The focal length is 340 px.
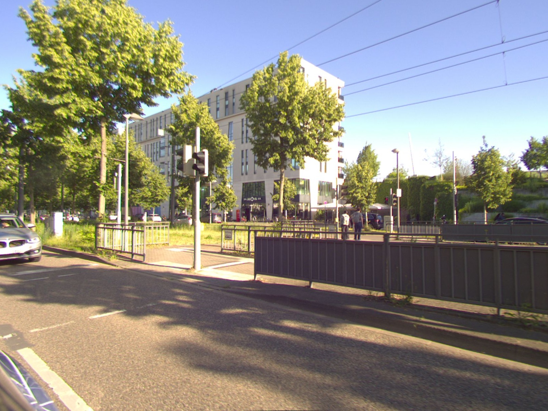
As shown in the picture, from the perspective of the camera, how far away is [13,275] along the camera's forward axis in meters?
8.54

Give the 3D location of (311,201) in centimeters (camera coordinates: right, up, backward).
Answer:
(623, 59, -5569)

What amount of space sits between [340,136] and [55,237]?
54.6 feet

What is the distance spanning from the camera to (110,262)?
10010 millimetres

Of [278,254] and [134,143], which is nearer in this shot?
[278,254]

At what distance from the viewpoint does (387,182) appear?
183 feet

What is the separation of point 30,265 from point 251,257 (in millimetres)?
6291

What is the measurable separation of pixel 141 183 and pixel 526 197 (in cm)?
4095

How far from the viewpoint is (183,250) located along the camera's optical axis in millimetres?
12807

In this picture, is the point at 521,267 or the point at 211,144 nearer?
the point at 521,267

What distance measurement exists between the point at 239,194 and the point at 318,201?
48.8 ft

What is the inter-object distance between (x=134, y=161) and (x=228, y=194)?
515 inches

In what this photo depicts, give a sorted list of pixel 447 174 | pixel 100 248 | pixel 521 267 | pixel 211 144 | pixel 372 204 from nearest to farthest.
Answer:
pixel 521 267, pixel 100 248, pixel 211 144, pixel 372 204, pixel 447 174

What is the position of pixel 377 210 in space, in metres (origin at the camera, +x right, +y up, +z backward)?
(16.63, -0.73, -53.80)

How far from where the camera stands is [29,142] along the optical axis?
70.6ft

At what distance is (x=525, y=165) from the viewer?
46.6 m

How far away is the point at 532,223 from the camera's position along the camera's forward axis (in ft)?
44.8

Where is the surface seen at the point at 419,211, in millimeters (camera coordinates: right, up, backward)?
(21527, -842, -49665)

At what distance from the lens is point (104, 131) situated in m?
14.5

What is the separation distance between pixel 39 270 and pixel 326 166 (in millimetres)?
52709

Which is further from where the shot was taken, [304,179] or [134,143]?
[304,179]

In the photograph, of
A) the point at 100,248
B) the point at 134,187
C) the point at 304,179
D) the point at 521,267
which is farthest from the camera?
the point at 304,179

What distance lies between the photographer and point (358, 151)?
6264cm
